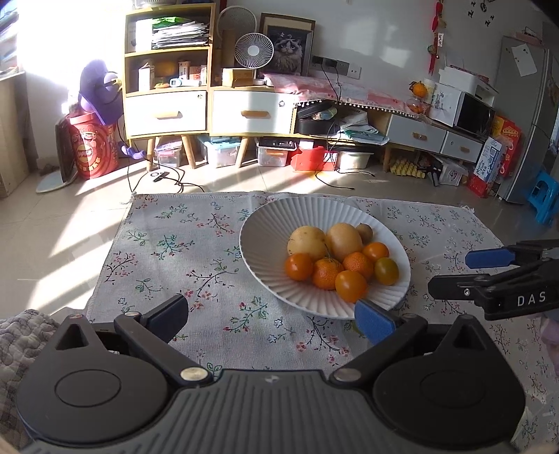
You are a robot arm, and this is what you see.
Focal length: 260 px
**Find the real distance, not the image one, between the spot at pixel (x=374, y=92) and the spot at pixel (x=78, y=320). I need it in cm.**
118.5 cm.

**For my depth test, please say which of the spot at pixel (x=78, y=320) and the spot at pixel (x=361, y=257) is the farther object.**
The spot at pixel (x=361, y=257).

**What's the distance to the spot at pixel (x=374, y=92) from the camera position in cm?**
91.8 cm.

